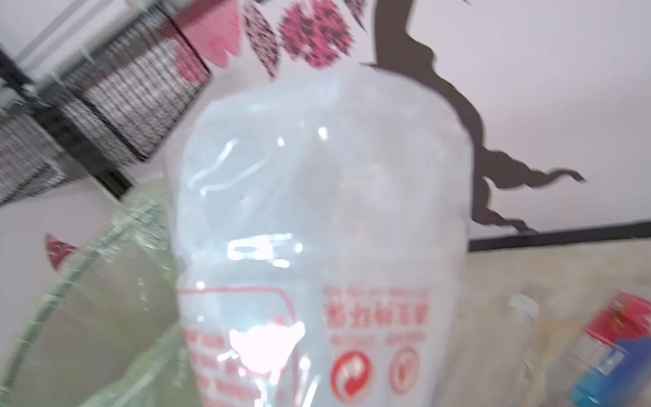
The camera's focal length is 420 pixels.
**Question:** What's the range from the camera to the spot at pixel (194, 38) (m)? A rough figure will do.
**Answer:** 0.54 metres.

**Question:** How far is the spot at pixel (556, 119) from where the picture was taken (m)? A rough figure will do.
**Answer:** Close to 0.46 metres.

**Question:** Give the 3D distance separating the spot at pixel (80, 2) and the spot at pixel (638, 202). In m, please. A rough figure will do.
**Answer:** Close to 0.71 metres.

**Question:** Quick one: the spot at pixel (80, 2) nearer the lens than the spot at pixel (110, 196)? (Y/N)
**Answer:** Y

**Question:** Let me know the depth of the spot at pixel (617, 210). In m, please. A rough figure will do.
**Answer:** 0.49 metres or so.

